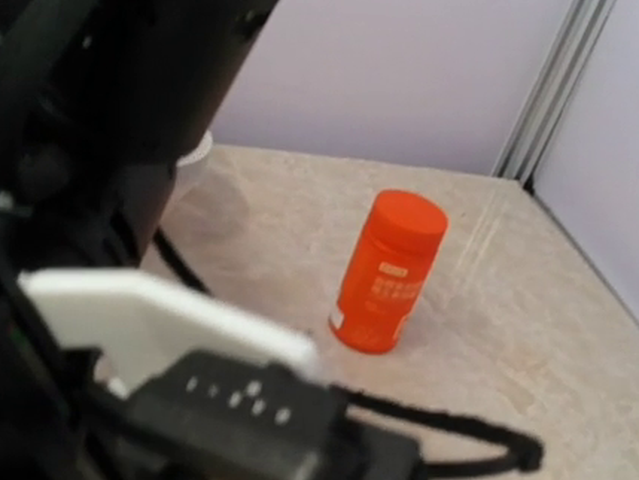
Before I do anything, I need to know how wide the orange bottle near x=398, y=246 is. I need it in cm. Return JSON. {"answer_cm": 5.0}
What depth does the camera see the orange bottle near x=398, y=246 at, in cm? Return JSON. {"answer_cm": 47.9}
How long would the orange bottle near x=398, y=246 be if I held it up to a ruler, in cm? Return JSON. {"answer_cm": 11.3}
